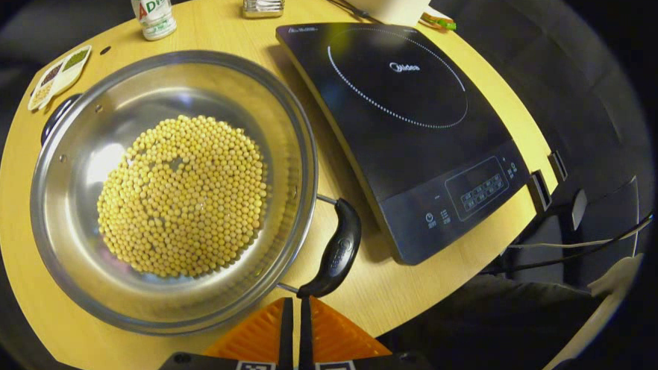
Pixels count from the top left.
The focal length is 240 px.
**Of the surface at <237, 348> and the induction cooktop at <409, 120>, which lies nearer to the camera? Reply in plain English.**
Of the surface at <237, 348> and the induction cooktop at <409, 120>, the shallower in depth is the surface at <237, 348>.

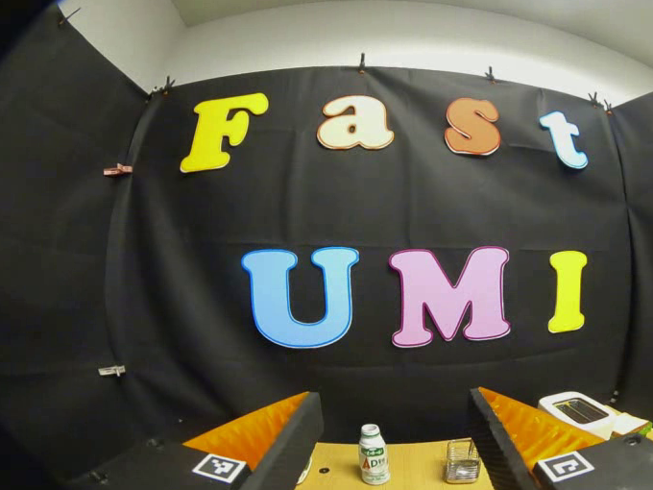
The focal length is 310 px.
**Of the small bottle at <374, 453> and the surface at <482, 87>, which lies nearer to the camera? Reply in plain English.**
Of the small bottle at <374, 453> and the surface at <482, 87>, the shallower in depth is the small bottle at <374, 453>.

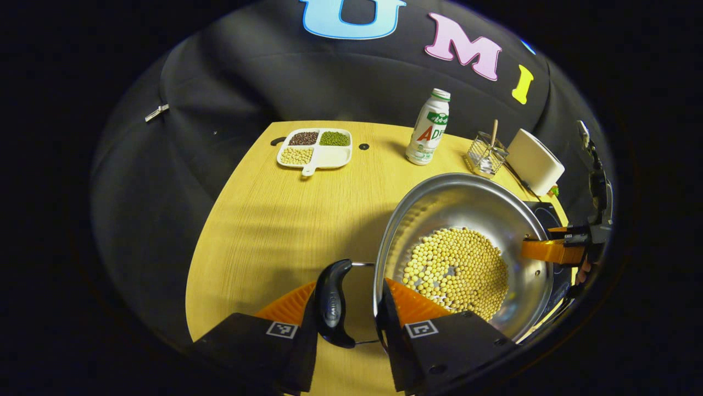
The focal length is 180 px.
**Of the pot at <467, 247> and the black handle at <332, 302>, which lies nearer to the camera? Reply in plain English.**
Of the pot at <467, 247> and the black handle at <332, 302>, the shallower in depth is the black handle.

